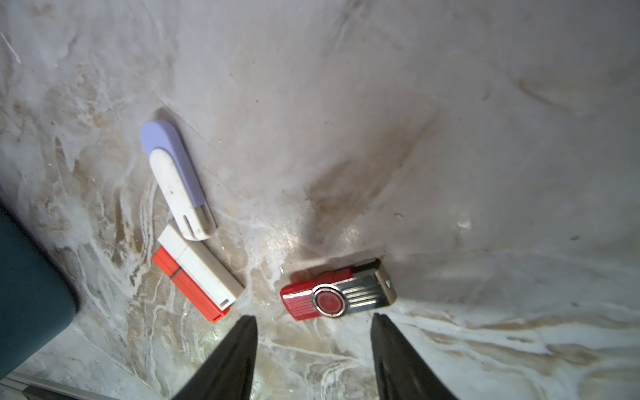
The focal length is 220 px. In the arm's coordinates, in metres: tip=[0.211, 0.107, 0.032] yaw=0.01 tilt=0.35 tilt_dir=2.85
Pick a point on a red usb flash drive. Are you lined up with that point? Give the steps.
Red usb flash drive: at (332, 294)
Going straight down, the gripper lands at: (323, 308)
Offset right in the picture ≈ 0.003 m
Offset up in the picture ≈ 0.009 m
Picture right, in the arm's axes = (cos(yaw), sin(yaw)) = (cos(0.01), sin(0.01)) = (1.000, 0.010)
Picture up, in the arm's axes = (-sin(yaw), cos(yaw)) = (-0.010, 1.000)
Move = offset right · picture right + offset up · picture up = 0.003 · (1.000, 0.010) + 0.009 · (-0.010, 1.000) = (0.003, 0.009) m
Goal = tip + move = (0.211, 0.107) + (0.003, 0.009) = (0.214, 0.116) m
Length of the move = √(0.003² + 0.009²) = 0.009 m
Lined up (within 0.02 m)? 0.009 < 0.02, so yes
